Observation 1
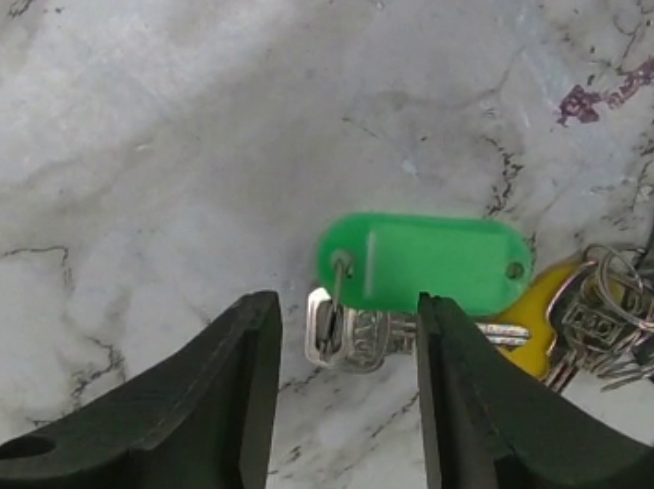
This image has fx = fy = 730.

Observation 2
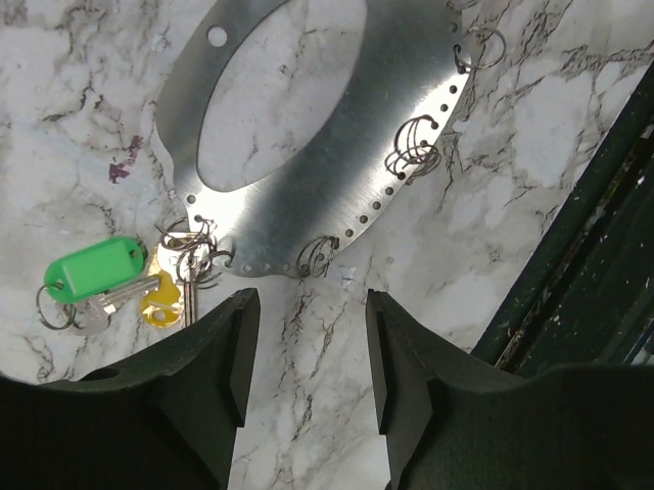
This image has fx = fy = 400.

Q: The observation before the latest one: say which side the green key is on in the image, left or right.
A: right
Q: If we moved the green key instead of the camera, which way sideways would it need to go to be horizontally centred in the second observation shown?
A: right
